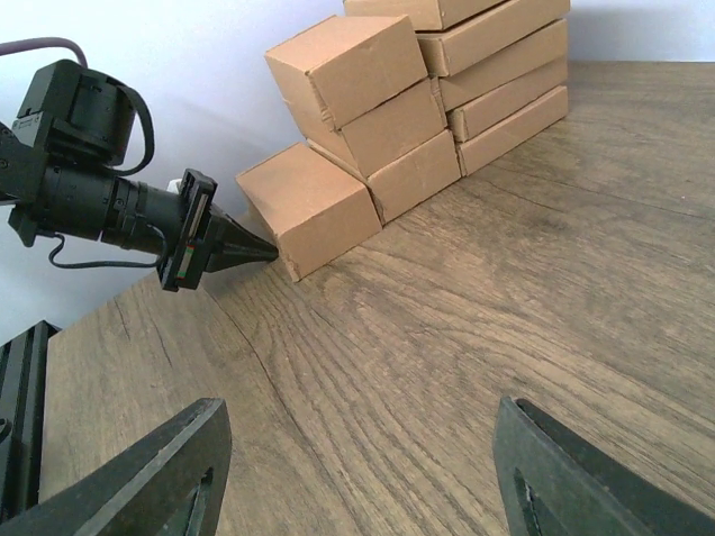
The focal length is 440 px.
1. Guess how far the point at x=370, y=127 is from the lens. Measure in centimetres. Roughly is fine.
I'd say 37 centimetres.
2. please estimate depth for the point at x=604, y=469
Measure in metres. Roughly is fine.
0.06 metres.
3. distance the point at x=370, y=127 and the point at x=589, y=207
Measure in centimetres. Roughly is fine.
Somewhere around 19 centimetres.
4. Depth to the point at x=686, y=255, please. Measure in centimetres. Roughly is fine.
Approximately 27 centimetres.
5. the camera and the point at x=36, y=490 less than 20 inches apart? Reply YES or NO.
YES
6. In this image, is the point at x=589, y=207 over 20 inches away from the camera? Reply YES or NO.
NO
